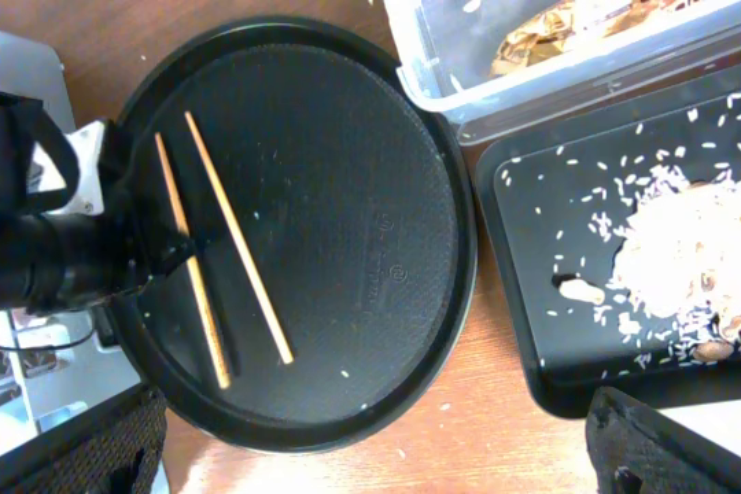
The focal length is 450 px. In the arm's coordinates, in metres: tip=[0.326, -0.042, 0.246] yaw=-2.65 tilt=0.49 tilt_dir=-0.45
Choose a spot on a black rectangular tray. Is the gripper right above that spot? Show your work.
Black rectangular tray: at (574, 350)
Spot straight below the gripper: (472, 283)
Offset right in the picture: about 0.070 m
Offset up in the picture: about -0.047 m
Picture right, in the arm's axes = (cos(yaw), sin(yaw)) = (cos(-2.65), sin(-2.65)) = (-0.882, -0.472)
Picture up, in the arm's axes = (-sin(yaw), cos(yaw)) = (0.472, -0.882)
Move = offset right * picture right + offset up * picture up = 0.070 * (-0.882, -0.472) + (-0.047) * (0.472, -0.882) = (-0.084, 0.008) m
Target = tip + move = (0.326, -0.042) + (-0.084, 0.008) = (0.242, -0.034) m
Distance to move = sqrt((-0.084)^2 + 0.008^2) = 0.084 m
Lined up (within 0.02 m)? 0.084 >= 0.02, so no
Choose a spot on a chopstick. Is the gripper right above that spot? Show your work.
Chopstick: at (232, 224)
Spot straight below the gripper: (472, 283)
Offset right in the picture: about -0.212 m
Offset up in the picture: about 0.041 m
Picture right, in the arm's axes = (cos(yaw), sin(yaw)) = (cos(-2.65), sin(-2.65)) = (-0.882, -0.472)
Picture up, in the arm's axes = (-sin(yaw), cos(yaw)) = (0.472, -0.882)
Move = offset right * picture right + offset up * picture up = -0.212 * (-0.882, -0.472) + 0.041 * (0.472, -0.882) = (0.206, 0.064) m
Target = tip + move = (0.326, -0.042) + (0.206, 0.064) = (0.532, 0.022) m
Distance to move = sqrt(0.206^2 + 0.064^2) = 0.216 m
Lined up (within 0.02 m)? 0.216 >= 0.02, so no
